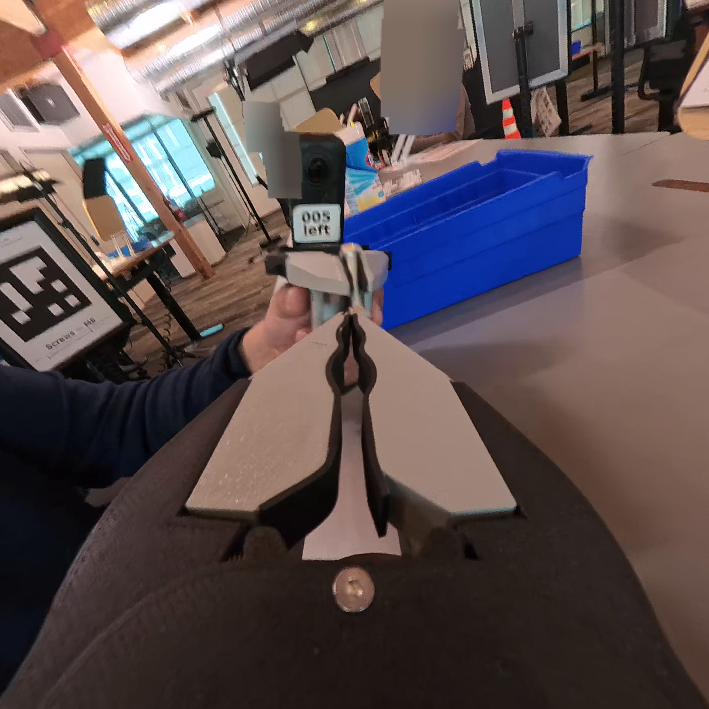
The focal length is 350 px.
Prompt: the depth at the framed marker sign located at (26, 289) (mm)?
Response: About 727 millimetres.

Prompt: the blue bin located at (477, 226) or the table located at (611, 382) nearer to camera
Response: That's the table.

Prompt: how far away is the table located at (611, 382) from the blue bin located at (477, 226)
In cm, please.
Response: Roughly 19.2 centimetres in a straight line.

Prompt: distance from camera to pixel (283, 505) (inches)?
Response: About 2.6 inches from the camera.

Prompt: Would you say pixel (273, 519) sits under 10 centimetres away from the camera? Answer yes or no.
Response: Yes

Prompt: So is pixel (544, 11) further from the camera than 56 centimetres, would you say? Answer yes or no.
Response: Yes

